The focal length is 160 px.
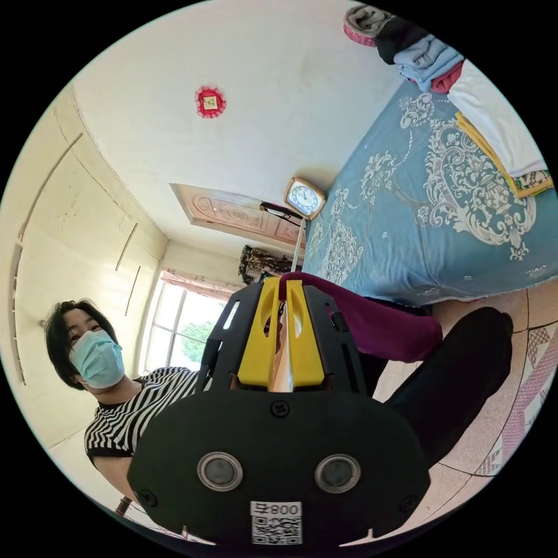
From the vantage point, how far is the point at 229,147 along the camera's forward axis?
3.804 feet

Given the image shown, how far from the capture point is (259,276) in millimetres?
3158

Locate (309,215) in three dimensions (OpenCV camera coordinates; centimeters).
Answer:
(31.4, -76.7, 172.8)

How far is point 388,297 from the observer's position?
559 mm

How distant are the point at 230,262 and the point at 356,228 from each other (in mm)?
3530

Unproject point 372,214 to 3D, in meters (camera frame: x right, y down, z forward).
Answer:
(0.440, -0.336, 0.678)

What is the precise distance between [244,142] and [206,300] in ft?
11.932

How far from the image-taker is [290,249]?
9.931ft

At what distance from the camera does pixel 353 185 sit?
92.0 cm

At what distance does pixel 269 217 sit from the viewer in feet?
7.520

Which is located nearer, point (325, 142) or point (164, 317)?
point (325, 142)

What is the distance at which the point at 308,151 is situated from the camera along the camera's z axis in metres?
1.085

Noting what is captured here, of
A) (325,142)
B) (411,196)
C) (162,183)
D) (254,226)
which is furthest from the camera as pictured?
(254,226)

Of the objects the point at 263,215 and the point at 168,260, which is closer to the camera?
the point at 263,215

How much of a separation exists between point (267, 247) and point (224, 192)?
1.442 meters

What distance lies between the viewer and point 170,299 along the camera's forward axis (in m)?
3.752

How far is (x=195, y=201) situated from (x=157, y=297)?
296.6 cm

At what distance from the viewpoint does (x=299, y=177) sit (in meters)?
1.385

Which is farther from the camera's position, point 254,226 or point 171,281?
point 171,281

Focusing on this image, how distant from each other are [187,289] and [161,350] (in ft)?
6.385

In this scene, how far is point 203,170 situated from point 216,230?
57.21 inches

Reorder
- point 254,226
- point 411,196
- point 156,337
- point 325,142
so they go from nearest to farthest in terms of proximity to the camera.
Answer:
1. point 411,196
2. point 325,142
3. point 254,226
4. point 156,337

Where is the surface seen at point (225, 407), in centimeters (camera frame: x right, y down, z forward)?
(-1.9, 4.2, 4.4)
